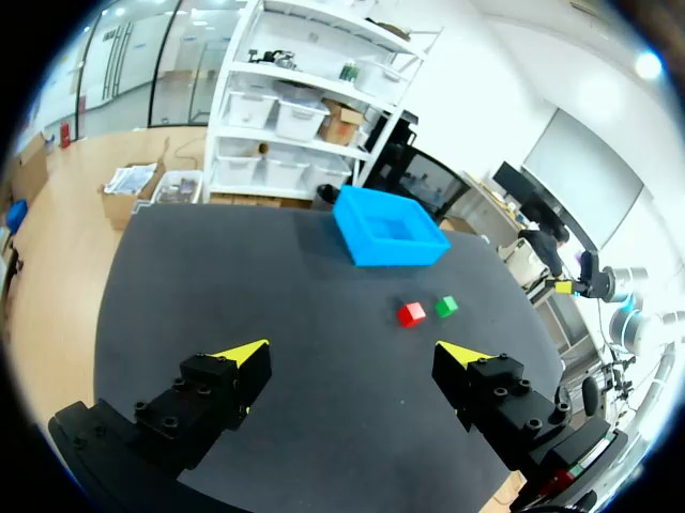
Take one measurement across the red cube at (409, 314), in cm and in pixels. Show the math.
True size ~ 4.3 cm
Endpoints: (399, 320), (422, 309)
Size in pixels = sqrt((422 - 399)**2 + (320 - 309)**2) = 25 px
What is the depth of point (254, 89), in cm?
101.9
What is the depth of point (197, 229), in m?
0.297
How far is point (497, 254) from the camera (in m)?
0.834
